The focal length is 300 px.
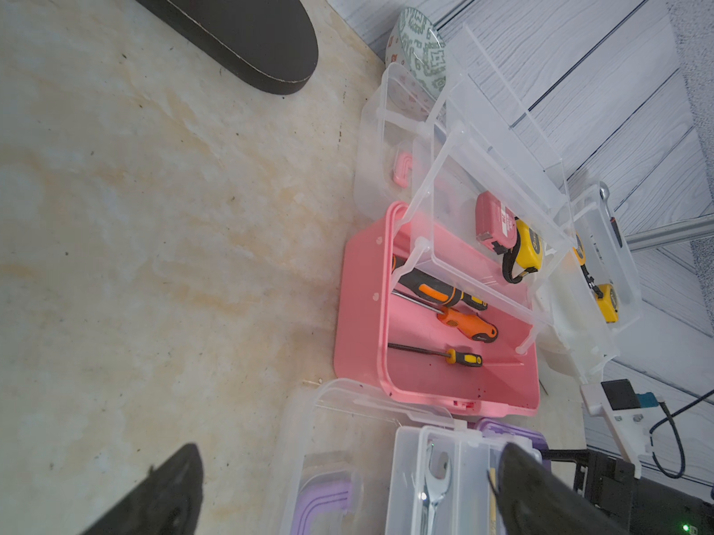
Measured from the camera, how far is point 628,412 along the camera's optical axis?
1.016 feet

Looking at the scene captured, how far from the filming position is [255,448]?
0.21 m

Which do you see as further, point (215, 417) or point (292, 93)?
point (292, 93)

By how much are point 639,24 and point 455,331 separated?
435 mm

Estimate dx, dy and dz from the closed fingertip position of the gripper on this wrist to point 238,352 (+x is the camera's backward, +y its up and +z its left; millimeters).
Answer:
(-121, -5, 82)

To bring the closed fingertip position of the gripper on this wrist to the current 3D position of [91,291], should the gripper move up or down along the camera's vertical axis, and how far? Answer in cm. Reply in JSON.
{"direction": "up", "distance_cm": 4.1}

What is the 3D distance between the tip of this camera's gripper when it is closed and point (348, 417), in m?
0.18

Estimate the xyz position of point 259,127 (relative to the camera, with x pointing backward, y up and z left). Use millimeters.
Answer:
(-266, 116, 87)

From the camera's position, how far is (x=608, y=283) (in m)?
0.58

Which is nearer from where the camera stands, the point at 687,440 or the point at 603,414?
the point at 603,414

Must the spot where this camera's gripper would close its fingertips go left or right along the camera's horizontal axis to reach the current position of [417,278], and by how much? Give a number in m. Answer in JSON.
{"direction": "right", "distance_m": 0.069}

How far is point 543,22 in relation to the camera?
41.0cm

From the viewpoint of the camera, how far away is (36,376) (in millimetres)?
144

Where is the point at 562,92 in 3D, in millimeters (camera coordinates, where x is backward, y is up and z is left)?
(-478, 246, -306)

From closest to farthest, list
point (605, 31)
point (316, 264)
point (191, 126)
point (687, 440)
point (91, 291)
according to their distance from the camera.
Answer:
1. point (91, 291)
2. point (191, 126)
3. point (316, 264)
4. point (605, 31)
5. point (687, 440)

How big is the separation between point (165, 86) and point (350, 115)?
0.19 metres

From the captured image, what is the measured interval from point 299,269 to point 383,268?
7.6 centimetres

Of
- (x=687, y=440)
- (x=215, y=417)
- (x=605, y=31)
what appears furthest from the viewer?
(x=687, y=440)

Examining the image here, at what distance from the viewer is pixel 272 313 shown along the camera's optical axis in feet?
0.78

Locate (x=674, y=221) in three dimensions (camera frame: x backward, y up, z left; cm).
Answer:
(-68.4, 9.2, -67.6)

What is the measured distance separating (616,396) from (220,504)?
383 millimetres

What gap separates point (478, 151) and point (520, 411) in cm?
25.0

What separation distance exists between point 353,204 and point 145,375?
23.3 centimetres

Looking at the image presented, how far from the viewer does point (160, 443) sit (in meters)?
0.17

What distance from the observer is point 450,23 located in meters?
0.41

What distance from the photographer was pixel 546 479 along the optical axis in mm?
76

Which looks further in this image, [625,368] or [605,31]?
[625,368]
